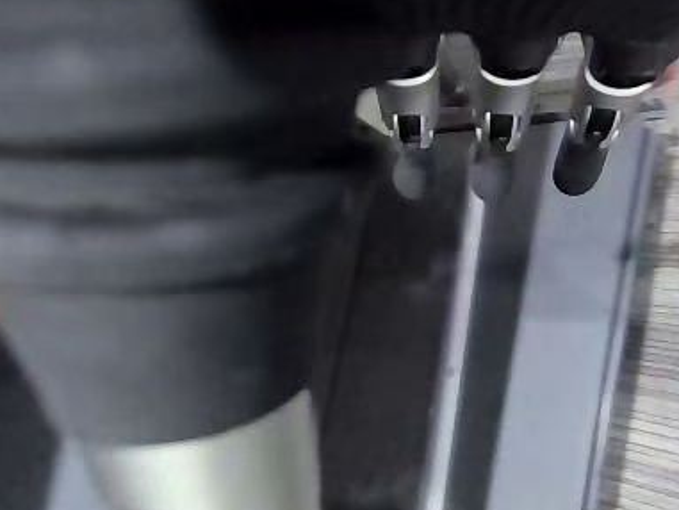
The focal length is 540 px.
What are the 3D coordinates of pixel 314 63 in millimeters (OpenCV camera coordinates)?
(-2, -19, 56)

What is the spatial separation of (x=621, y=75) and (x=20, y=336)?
4.64 inches

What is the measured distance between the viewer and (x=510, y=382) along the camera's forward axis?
1.692 ft

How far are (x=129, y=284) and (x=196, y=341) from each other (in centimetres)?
1.1

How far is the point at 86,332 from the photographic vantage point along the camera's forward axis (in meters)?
0.067

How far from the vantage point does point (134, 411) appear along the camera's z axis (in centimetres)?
7.2

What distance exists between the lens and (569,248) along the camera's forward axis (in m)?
0.511

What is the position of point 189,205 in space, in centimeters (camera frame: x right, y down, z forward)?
(-1.5, -0.5, 5.9)

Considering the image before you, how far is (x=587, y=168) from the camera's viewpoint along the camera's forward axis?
16.1cm

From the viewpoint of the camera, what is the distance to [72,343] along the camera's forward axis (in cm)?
6.8

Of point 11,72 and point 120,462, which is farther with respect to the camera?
point 120,462

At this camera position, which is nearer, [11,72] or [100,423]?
[11,72]

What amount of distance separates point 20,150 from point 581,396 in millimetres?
501

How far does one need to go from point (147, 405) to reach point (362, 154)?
4.2 cm

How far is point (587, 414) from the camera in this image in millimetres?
462

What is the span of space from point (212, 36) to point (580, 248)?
0.515 m

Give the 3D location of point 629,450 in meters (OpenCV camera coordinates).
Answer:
(0.313, 0.211, 0.537)

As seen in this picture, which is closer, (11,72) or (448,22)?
(11,72)

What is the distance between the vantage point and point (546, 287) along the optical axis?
1.689 feet

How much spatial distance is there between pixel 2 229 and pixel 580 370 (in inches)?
19.61

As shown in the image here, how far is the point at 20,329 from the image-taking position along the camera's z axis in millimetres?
69
